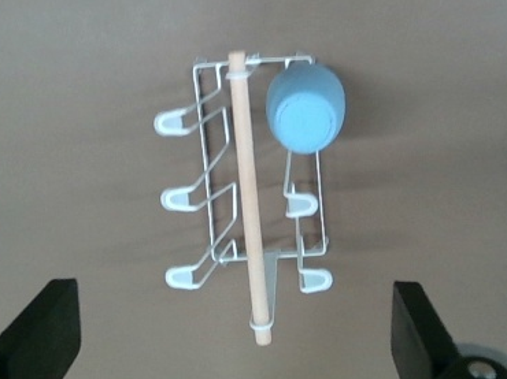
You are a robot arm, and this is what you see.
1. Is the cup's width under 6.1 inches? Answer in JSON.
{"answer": true}
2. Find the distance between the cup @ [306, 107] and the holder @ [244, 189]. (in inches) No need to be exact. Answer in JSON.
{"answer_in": 3}
